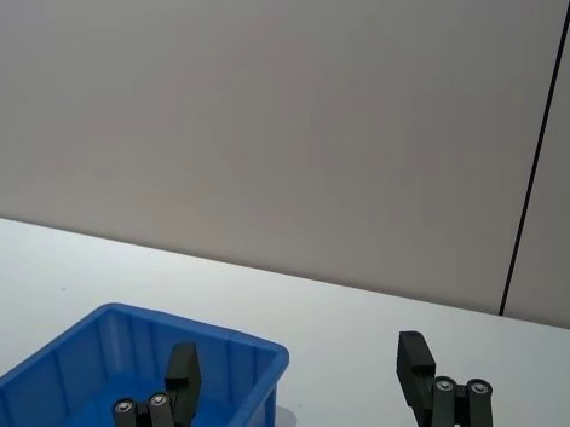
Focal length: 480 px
From the viewpoint of this photo, the spot at 471,165 is 50.3 cm away.
From the viewpoint of this photo, the spot at 104,214 is 71.4 cm away.
From the viewpoint of this photo, the spot at 62,203 is 73.8 cm away.
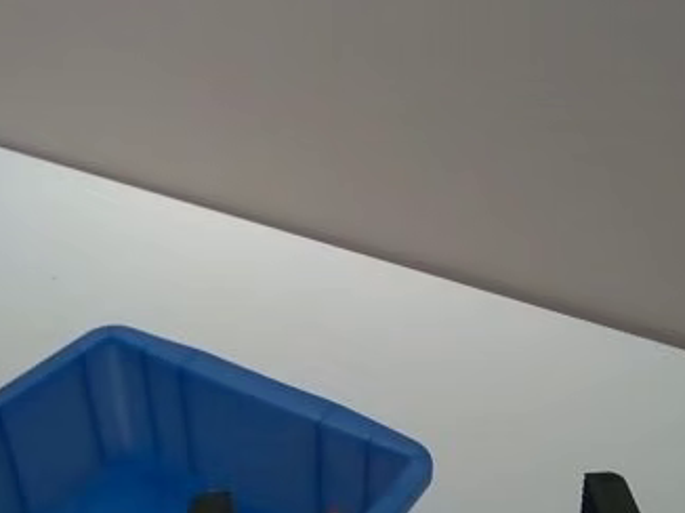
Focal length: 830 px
From the viewpoint of this photo, the spot at 68,211 is 66.2 cm away.
From the viewpoint of this photo, the spot at 536,379 is 47.4 cm away.
From the viewpoint of this photo, the spot at 297,32 is 56.4 cm away.
